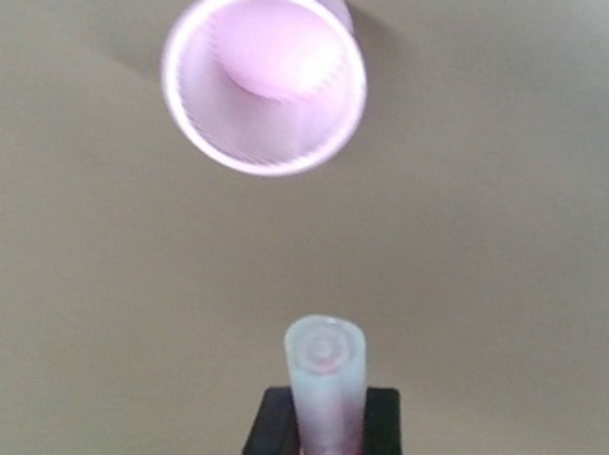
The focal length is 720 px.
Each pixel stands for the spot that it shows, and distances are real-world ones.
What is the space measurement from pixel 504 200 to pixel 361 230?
9.4 centimetres

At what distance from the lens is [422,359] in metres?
0.520

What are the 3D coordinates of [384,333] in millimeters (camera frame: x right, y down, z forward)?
(57, 75, 509)

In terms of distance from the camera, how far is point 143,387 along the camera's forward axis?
536mm

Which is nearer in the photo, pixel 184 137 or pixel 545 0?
pixel 545 0

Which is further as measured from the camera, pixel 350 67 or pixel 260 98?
pixel 260 98

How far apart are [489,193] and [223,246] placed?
0.579 ft

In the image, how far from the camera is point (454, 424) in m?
0.550

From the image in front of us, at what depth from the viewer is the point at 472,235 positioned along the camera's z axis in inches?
18.43

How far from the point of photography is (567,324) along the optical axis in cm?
50.2

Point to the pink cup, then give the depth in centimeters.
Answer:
(265,69), 41.2 centimeters

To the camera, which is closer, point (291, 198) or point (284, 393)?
point (284, 393)

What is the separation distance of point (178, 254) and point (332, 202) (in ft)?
0.351

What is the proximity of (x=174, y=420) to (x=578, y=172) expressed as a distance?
13.43 inches

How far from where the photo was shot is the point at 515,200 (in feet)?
1.492

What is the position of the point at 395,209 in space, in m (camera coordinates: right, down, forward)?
(0.059, -0.012, 0.460)

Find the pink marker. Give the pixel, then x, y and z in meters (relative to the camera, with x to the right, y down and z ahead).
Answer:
(328, 441), at (0.005, 0.044, 0.150)

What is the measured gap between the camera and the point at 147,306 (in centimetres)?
50.1

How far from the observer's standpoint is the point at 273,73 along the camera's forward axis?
41.3cm
